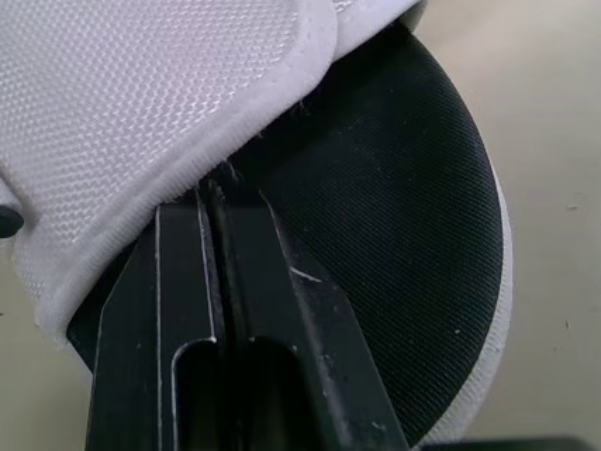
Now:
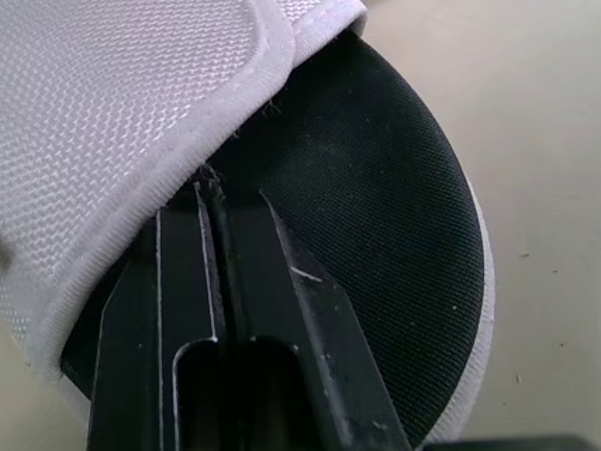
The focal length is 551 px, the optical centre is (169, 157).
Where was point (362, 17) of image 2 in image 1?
[420, 3]
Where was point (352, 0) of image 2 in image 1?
out of view
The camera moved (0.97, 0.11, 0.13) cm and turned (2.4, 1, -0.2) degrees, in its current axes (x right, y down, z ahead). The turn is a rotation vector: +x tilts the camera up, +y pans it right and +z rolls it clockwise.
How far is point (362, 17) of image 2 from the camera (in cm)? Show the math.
In image 1: (420, 3)
Lens distortion: small
Corrected for the turn = (420, 3) rotated by (-2.4, -1, 0.2) degrees = (406, 30)
Parallax in x = 406 - 362 = 44 px
Pixels from centre = 406 - 169 = 237 px
Depth = (focal length · move right - pixels from centre · move ahead) / parallax = (551 · 0.97 - 237 · 0.13) / 44 = (534.47 - 30.81) / 44 = 503.66 / 44 = 11.4 cm
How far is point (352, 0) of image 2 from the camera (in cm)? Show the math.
In image 1: out of view, so can't triangulate
Estimated depth ≈ 11.5 cm
